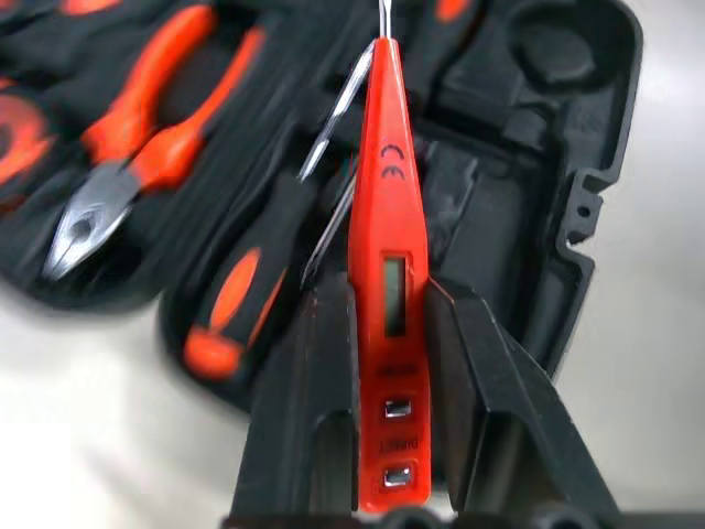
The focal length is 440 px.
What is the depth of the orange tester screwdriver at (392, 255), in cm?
9.0
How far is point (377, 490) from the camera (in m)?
0.09
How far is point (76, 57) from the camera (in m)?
0.18
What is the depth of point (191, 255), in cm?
15.5
